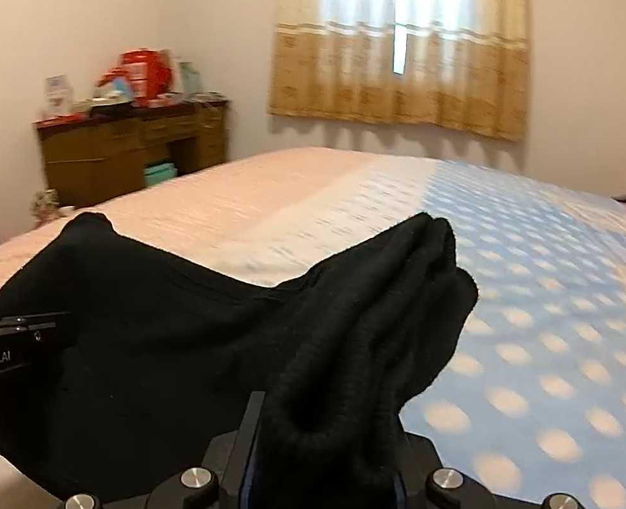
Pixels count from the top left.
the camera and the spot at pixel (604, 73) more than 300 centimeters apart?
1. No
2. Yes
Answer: 1. No
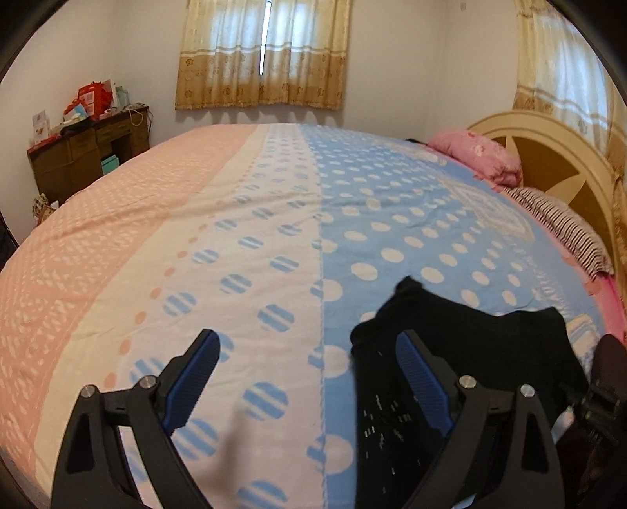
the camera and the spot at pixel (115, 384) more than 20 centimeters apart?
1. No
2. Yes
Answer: 1. No
